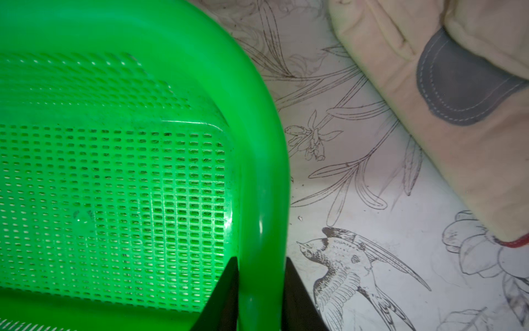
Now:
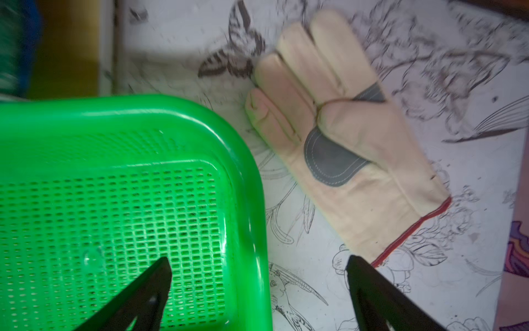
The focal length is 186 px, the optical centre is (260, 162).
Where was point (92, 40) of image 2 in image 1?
out of view
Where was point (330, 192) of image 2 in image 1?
[455, 134]
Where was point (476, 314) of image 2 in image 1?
out of view
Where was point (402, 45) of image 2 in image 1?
out of view
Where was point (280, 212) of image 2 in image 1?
[369, 166]
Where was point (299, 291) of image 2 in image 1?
[390, 271]
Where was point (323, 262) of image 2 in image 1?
[428, 235]
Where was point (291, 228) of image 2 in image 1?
[384, 189]
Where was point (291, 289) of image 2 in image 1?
[379, 268]
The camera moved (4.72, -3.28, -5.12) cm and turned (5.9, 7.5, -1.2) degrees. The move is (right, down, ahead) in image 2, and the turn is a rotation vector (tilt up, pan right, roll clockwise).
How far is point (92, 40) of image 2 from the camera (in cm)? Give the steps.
In image 1: out of view, so can't triangulate
Depth ≈ 16.6 cm
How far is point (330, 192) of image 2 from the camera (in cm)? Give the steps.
In image 1: (455, 134)
Lens distortion: small
Without the rotation = (455, 134) rotated by (-5.9, -7.5, 1.2) degrees = (409, 159)
Shift in x = 409 − 330 = 79 px
Pixels from centre = 409 − 260 = 149 px
Depth = (focal length × move right − pixels from centre × move ahead) / shift = (186 × 4.72 − 149 × (-5.12)) / 79 = (877.92 − (-762.88)) / 79 = 1640.8 / 79 = 20.8 cm
